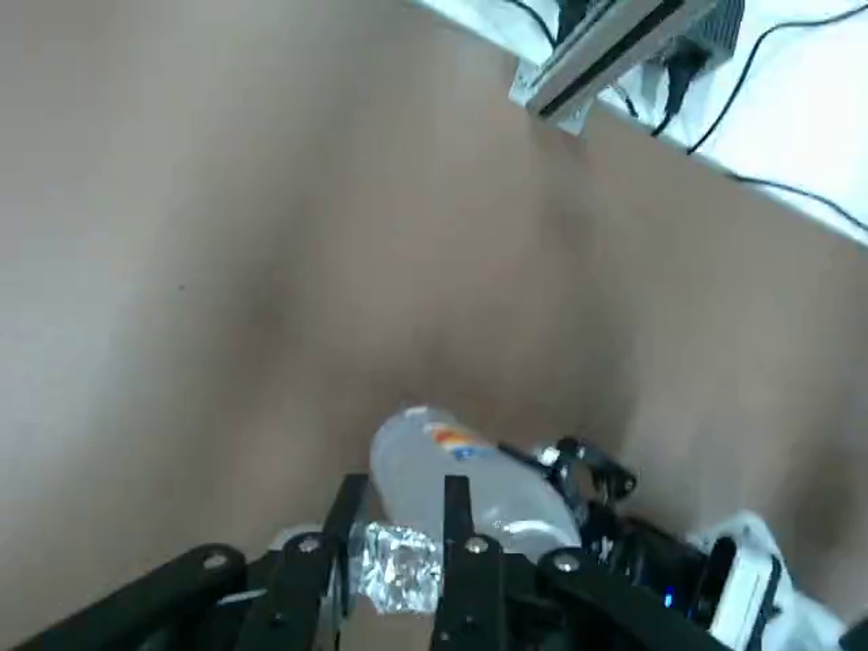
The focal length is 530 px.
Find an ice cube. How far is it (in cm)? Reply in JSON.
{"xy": [396, 567], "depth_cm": 14.7}
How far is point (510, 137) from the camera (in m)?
0.48
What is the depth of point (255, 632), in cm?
7.6
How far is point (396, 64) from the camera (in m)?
0.46
